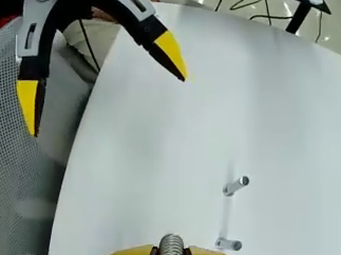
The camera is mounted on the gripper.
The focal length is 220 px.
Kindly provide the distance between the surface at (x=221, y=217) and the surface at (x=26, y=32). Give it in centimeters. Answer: 30.3cm
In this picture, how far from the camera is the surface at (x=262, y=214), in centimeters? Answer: 27.6cm
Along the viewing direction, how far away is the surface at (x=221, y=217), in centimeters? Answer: 27.1cm
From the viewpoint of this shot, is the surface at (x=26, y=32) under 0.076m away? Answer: nope
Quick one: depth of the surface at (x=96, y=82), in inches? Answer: 14.0in
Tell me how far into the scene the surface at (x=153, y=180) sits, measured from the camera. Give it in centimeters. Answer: 28.8cm
